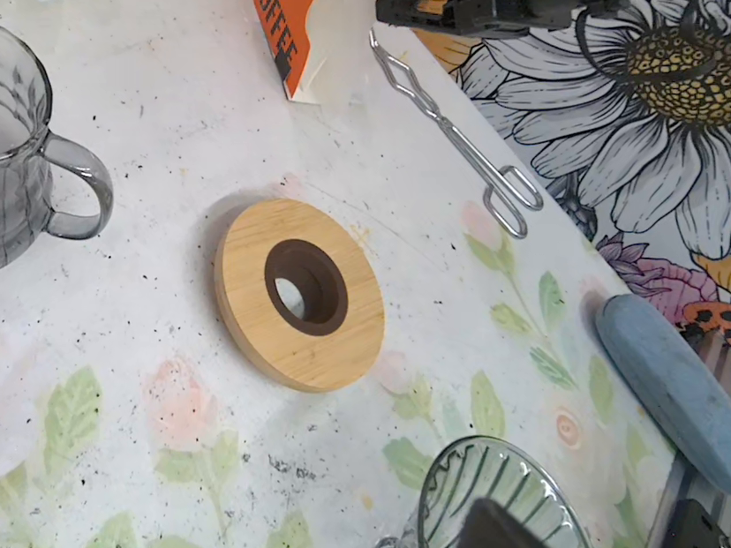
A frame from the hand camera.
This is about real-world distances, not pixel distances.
dist pixel column 137, row 516 to pixel column 323, row 102: 34.3 centimeters
pixel column 308, row 256 depth value: 40.3 centimeters
depth order pixel column 111, row 268 vs pixel column 346, row 223 - farther: pixel column 346, row 223
pixel column 323, row 102 depth: 51.4 centimeters
pixel column 137, row 516 depth estimate: 29.6 centimeters
